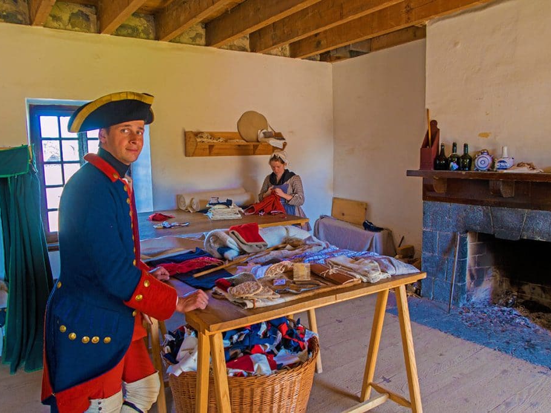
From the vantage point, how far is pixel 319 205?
19.1 feet

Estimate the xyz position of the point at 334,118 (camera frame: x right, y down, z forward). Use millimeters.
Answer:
(788, -1181, 5768)

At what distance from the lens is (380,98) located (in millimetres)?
5054

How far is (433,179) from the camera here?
12.7ft

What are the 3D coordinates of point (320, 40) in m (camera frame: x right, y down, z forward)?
(0.51, -1.91, 4.91)

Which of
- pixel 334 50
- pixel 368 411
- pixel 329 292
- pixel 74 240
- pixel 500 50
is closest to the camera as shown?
pixel 74 240

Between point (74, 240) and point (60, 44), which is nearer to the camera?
point (74, 240)

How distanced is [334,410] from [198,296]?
130cm

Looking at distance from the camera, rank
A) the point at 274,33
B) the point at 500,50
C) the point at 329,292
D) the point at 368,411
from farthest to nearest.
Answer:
the point at 274,33 → the point at 500,50 → the point at 368,411 → the point at 329,292

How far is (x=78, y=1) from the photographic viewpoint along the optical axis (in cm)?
387

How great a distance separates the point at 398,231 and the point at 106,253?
4151mm

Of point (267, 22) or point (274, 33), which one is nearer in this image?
point (267, 22)

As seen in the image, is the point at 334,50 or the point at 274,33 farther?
the point at 334,50

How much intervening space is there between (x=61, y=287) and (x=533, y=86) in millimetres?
3481

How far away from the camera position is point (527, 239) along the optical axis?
3.83 meters

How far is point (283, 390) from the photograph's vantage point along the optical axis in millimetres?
1809

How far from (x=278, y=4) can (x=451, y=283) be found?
284cm

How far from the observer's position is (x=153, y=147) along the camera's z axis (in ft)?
14.5

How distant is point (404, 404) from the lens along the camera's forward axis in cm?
219

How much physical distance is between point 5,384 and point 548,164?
159 inches

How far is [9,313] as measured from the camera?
279 cm

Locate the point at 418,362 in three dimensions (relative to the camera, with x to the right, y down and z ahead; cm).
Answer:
(95, 104, 287)

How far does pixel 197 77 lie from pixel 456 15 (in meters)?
2.60
